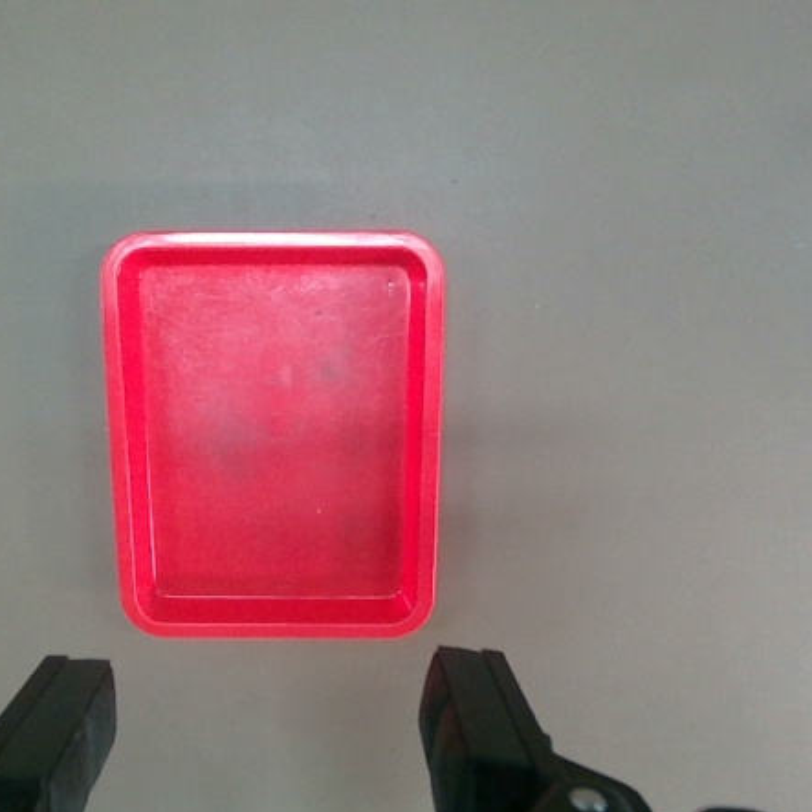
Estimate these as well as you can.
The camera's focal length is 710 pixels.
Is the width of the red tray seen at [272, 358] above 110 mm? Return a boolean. True
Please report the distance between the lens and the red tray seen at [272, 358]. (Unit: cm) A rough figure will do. 58
